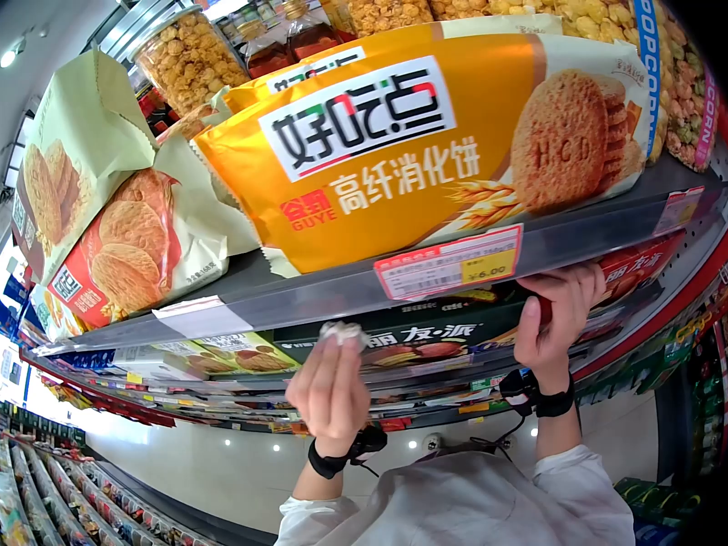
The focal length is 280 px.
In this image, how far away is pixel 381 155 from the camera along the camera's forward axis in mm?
92

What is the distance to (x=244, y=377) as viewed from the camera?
34.2 centimetres

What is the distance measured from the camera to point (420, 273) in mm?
133

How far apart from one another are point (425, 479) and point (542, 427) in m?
0.218

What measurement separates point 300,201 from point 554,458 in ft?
1.336

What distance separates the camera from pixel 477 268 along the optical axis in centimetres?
13.2

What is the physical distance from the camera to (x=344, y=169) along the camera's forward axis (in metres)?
0.095

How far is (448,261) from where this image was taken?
0.126 meters

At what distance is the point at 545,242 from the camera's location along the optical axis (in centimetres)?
12.4

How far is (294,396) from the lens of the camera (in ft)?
0.669

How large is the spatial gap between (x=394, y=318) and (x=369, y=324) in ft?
0.067

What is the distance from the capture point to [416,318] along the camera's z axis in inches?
8.59

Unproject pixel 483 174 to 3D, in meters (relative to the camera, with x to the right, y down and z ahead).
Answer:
(0.048, -0.039, 0.099)

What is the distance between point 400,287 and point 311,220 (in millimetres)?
57

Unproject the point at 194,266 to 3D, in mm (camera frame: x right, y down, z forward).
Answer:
(-111, -5, 161)

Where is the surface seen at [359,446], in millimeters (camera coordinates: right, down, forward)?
(0, 216, 302)
